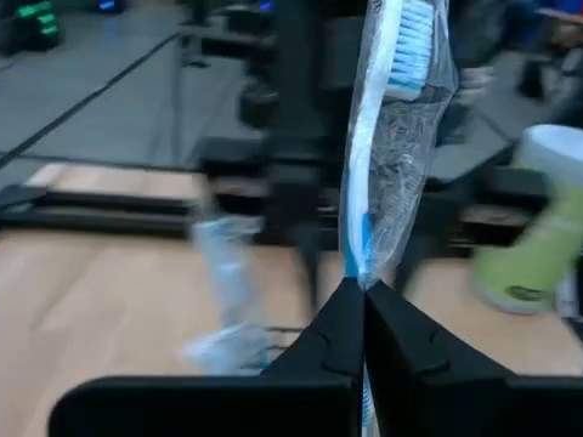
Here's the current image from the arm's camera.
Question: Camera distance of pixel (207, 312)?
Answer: Approx. 43.2 centimetres

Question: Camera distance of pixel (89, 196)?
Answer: Approx. 56.6 centimetres

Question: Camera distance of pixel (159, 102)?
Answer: Approx. 327.6 centimetres

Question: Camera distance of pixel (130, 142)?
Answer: Approx. 263.1 centimetres

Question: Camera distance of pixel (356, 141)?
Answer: Approx. 11.2 centimetres

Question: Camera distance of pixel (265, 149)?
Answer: Approx. 20.8 centimetres

